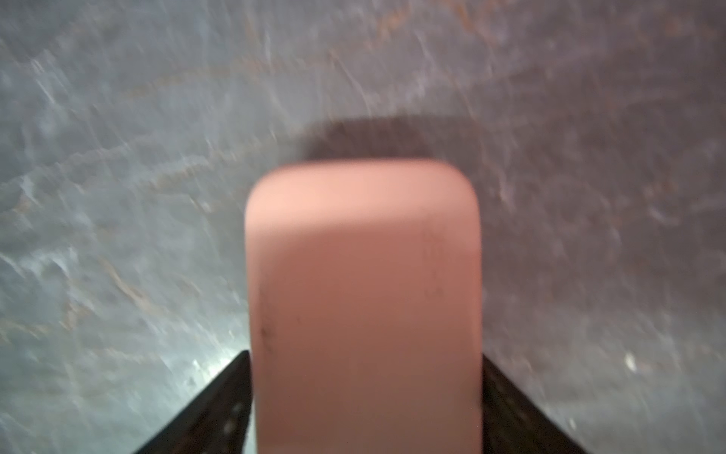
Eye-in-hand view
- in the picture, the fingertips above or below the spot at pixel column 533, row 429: above
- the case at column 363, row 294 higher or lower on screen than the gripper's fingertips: higher
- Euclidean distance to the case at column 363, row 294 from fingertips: 3.8 cm
